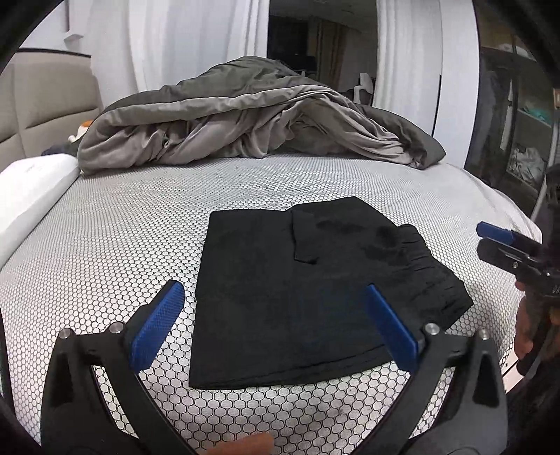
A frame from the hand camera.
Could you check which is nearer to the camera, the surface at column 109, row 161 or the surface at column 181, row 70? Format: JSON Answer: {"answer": "surface at column 109, row 161"}
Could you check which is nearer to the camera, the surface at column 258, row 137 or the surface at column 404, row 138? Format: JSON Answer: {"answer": "surface at column 258, row 137"}
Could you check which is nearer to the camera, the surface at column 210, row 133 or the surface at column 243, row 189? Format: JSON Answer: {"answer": "surface at column 243, row 189"}
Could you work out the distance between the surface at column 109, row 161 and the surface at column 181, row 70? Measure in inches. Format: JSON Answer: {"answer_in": 52.4}
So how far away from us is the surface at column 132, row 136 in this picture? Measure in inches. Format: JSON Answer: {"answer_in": 20.6}
